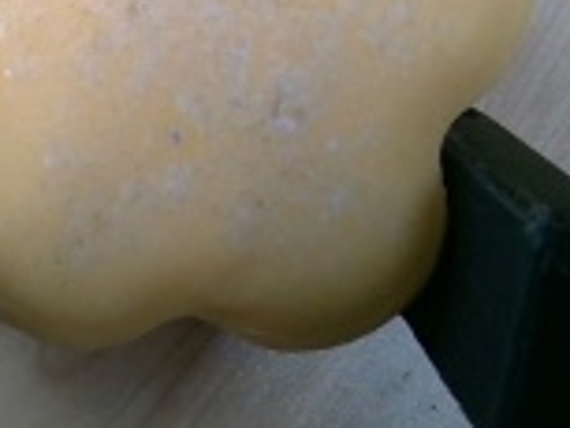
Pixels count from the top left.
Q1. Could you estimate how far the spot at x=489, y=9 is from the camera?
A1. 7 centimeters.

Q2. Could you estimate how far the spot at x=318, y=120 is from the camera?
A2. 7 centimeters.

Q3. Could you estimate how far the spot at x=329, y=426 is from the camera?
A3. 12 centimeters.

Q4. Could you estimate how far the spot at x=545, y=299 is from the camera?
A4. 7 centimeters.

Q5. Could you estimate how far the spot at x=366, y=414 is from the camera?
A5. 12 centimeters.

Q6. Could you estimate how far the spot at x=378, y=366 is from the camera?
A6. 12 centimeters.

